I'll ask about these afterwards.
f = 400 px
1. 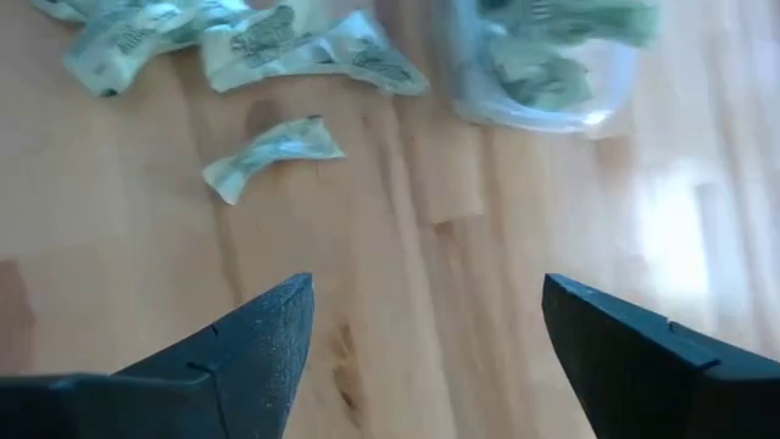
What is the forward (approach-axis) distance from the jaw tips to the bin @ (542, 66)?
about 11.7 centimeters

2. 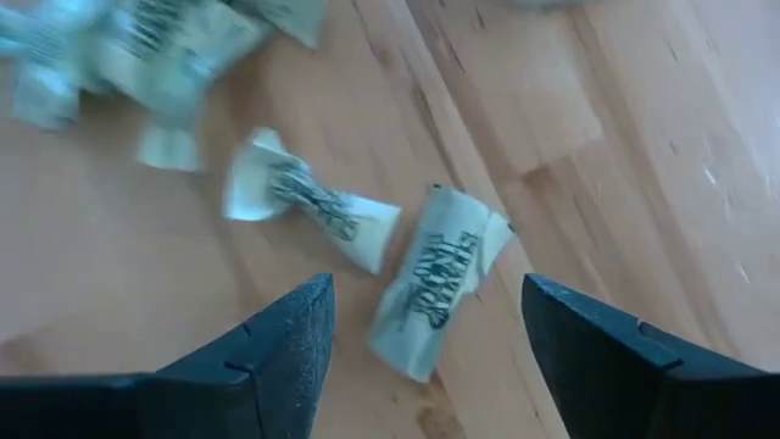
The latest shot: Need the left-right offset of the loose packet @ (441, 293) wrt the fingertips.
0.4 centimeters right

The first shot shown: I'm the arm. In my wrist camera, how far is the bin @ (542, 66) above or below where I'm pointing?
5.9 centimeters up

